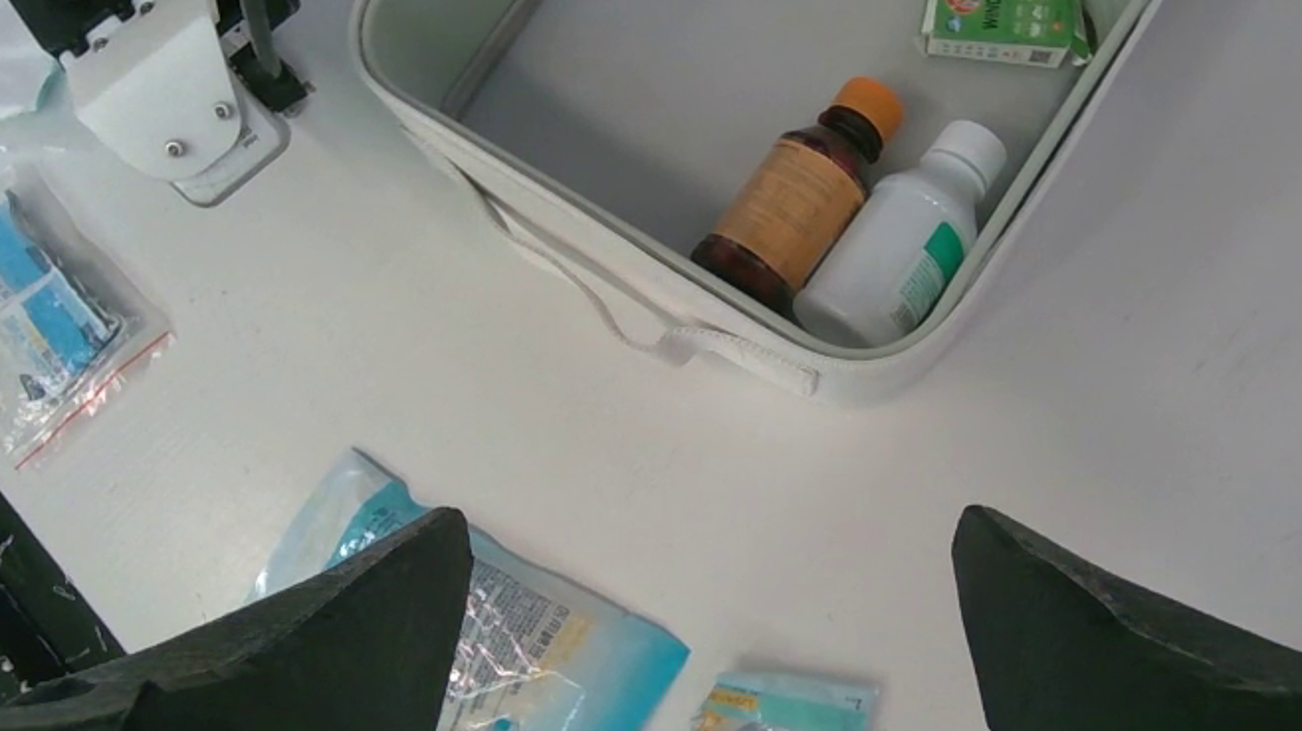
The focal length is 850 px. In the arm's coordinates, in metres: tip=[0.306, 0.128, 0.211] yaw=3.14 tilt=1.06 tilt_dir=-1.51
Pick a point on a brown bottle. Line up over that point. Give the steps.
Brown bottle: pixel (785, 218)
Spot straight below the gripper: (767, 550)
Error right in the image ≈ 0.011 m
Error up in the image ≈ 0.124 m
Image right, in the arm's axes = (cos(yaw), sin(yaw)) = (cos(3.14), sin(3.14)) = (-1.000, 0.002)
Image up, in the arm's axes = (-sin(yaw), cos(yaw)) = (-0.002, -1.000)
Move = error right × image right + error up × image up = 0.011 × (-1.000, 0.002) + 0.124 × (-0.002, -1.000) = (-0.011, -0.124) m
Goal = tip + move = (0.306, 0.128) + (-0.011, -0.124) = (0.295, 0.004) m
Length of the move = √((-0.011)² + (-0.124)²) = 0.124 m
Lined up before moving (within 0.02 m)? 0.124 ≥ 0.02, so no
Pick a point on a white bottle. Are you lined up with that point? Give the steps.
White bottle: pixel (868, 298)
Spot straight below the gripper: (767, 550)
Error right in the image ≈ 0.041 m
Error up in the image ≈ 0.092 m
Image right, in the arm's axes = (cos(yaw), sin(yaw)) = (cos(3.14), sin(3.14)) = (-1.000, 0.002)
Image up, in the arm's axes = (-sin(yaw), cos(yaw)) = (-0.002, -1.000)
Move = error right × image right + error up × image up = 0.041 × (-1.000, 0.002) + 0.092 × (-0.002, -1.000) = (-0.041, -0.092) m
Goal = tip + move = (0.306, 0.128) + (-0.041, -0.092) = (0.265, 0.036) m
Length of the move = √((-0.041)² + (-0.092)²) = 0.101 m
Lined up (within 0.02 m)? 0.101 ≥ 0.02, so no
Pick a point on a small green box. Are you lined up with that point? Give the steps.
Small green box: pixel (1001, 18)
Spot straight below the gripper: (767, 550)
Error right in the image ≈ 0.102 m
Error up in the image ≈ 0.218 m
Image right, in the arm's axes = (cos(yaw), sin(yaw)) = (cos(3.14), sin(3.14)) = (-1.000, 0.002)
Image up, in the arm's axes = (-sin(yaw), cos(yaw)) = (-0.002, -1.000)
Move = error right × image right + error up × image up = 0.102 × (-1.000, 0.002) + 0.218 × (-0.002, -1.000) = (-0.102, -0.218) m
Goal = tip + move = (0.306, 0.128) + (-0.102, -0.218) = (0.204, -0.090) m
Length of the move = √((-0.102)² + (-0.218)²) = 0.241 m
Lined up (within 0.02 m)? 0.241 ≥ 0.02, so no
